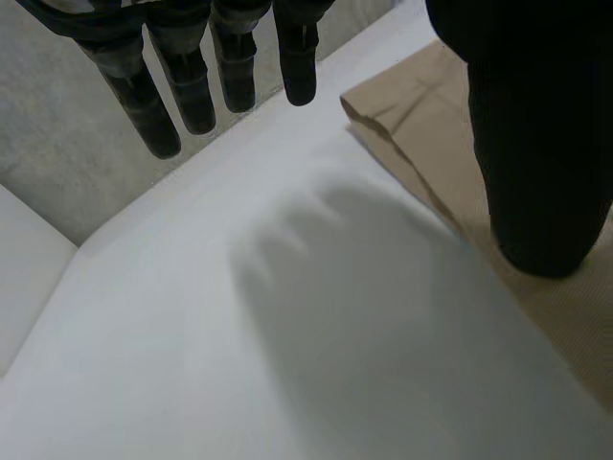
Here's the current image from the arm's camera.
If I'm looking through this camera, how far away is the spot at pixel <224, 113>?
I'd say 57.1 cm.
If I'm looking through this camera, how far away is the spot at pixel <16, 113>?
I'd say 50.1 cm.
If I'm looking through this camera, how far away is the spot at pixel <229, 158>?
I'd say 48.2 cm.
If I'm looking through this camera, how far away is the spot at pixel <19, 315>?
I'd say 43.5 cm.
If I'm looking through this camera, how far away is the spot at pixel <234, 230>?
I'd say 34.1 cm.
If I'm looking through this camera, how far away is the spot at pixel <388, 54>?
I'd say 47.1 cm.
